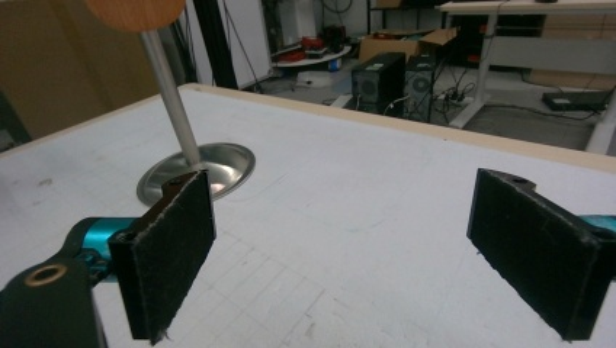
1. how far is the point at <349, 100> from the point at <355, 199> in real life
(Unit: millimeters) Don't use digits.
One thousand six hundred thirty-nine millimetres.
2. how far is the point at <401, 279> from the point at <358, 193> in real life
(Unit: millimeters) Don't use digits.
One hundred ten millimetres.
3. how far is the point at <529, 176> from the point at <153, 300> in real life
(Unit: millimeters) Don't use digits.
Three hundred fifty-six millimetres.
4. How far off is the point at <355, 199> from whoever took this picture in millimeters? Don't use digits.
Three hundred seventeen millimetres.
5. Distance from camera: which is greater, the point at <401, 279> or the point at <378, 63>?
The point at <378, 63>.
